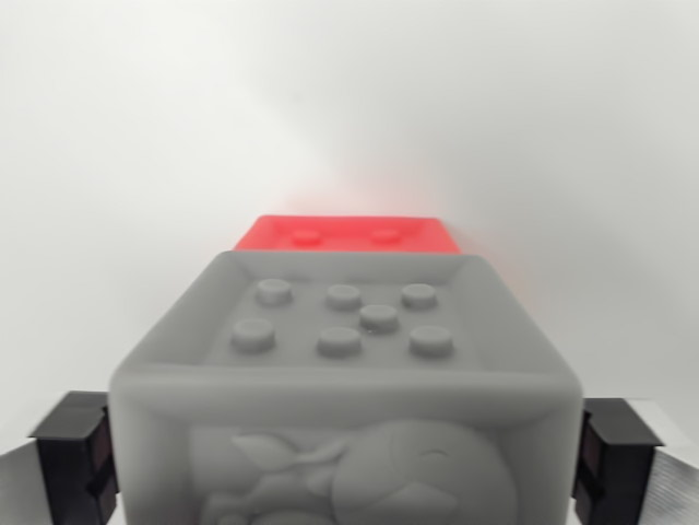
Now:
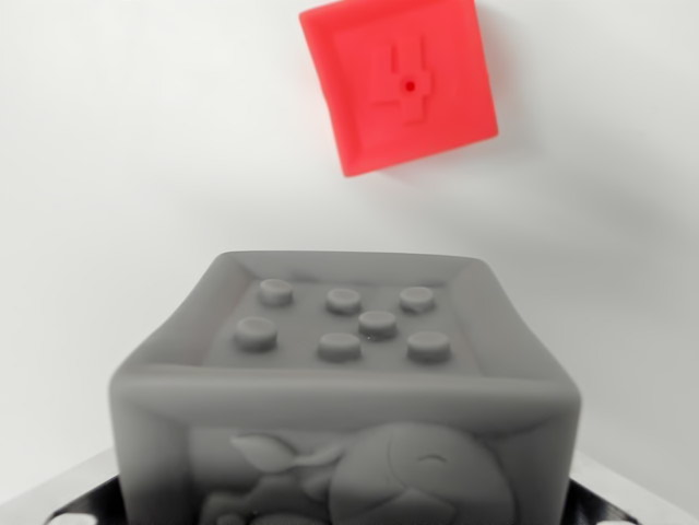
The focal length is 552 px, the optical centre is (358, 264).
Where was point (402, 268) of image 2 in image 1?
moved
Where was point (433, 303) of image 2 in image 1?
moved
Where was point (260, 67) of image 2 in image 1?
[181, 241]
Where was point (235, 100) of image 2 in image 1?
[138, 271]
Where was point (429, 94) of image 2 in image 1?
hidden
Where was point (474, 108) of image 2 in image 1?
hidden
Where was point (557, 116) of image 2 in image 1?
hidden
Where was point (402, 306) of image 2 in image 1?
moved
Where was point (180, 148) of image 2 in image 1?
[48, 310]
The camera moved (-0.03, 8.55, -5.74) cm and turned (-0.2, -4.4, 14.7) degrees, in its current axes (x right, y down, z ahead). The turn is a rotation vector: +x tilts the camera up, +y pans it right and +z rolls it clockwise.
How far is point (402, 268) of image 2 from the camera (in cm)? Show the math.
In image 1: it moved, so can't triangulate
Depth by eye ~ 10.6 cm
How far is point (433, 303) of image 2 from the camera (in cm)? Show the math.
In image 1: it moved, so can't triangulate
Depth by eye ~ 9.5 cm
